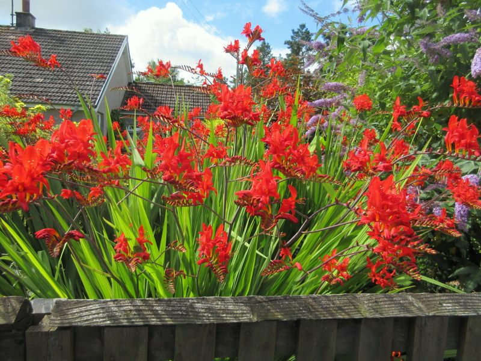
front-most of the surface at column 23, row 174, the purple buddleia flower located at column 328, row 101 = surface at column 23, row 174
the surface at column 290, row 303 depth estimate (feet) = 3.7
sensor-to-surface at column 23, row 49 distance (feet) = 5.4
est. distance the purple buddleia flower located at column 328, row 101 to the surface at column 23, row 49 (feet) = 4.3
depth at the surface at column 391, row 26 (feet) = 6.1
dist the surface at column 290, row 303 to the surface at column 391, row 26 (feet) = 4.1
